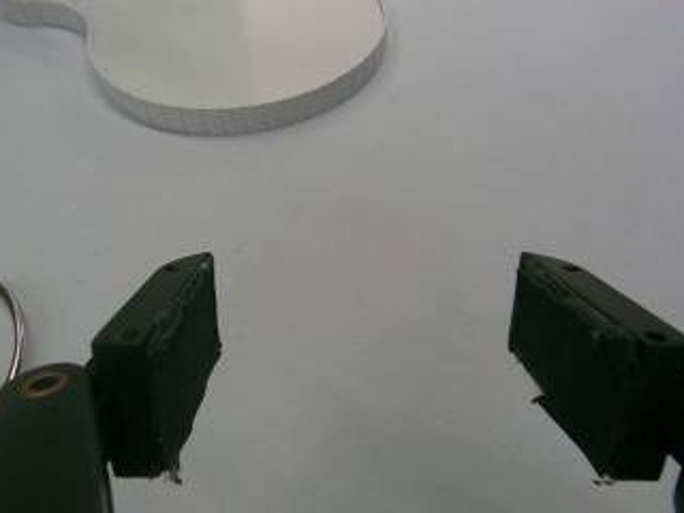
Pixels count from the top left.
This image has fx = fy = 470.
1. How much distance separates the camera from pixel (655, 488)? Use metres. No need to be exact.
around 0.13 metres
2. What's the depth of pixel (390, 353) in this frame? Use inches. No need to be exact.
around 6 inches
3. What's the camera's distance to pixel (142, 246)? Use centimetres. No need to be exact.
around 19 centimetres
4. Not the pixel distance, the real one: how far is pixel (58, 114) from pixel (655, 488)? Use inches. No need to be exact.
around 12 inches
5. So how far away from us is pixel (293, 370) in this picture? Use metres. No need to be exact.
around 0.16 metres
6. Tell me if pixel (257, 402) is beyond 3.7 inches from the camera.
yes
